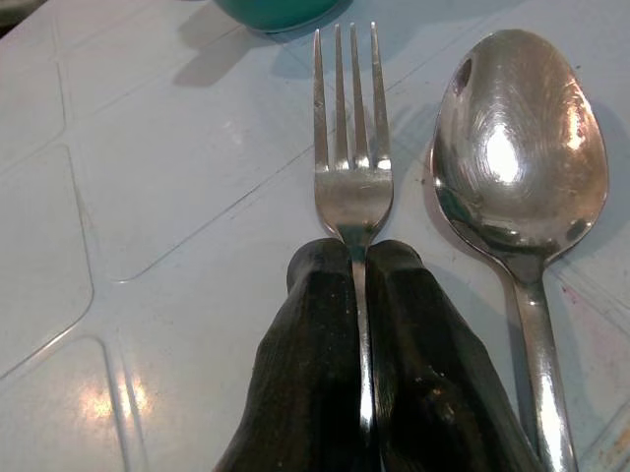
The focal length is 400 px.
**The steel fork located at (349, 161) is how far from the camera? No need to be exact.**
Around 12cm.

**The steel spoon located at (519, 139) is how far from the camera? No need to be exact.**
Around 10cm.

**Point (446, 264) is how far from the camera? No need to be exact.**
Around 10cm.

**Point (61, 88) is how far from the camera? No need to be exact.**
Around 20cm.

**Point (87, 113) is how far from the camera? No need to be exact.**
Around 18cm.

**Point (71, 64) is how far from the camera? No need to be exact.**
Around 22cm.

